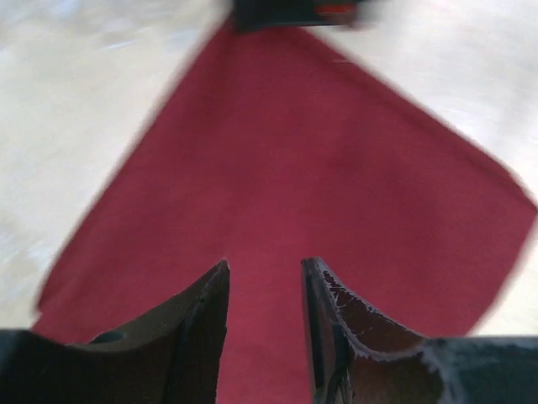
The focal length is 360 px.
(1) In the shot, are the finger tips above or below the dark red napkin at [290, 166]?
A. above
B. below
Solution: B
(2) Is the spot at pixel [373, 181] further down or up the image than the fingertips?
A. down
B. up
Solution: B
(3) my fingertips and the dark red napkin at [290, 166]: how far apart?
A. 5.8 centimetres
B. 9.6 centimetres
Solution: B
